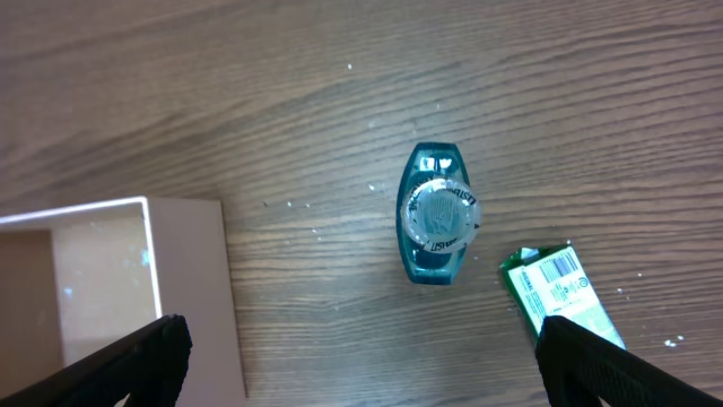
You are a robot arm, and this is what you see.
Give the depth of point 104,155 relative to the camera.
36.0 centimetres
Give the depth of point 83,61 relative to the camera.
36.6 centimetres
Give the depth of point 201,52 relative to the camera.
34.8 centimetres
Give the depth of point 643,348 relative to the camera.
29.1 centimetres
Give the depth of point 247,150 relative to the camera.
34.0 centimetres
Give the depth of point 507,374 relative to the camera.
30.4 centimetres
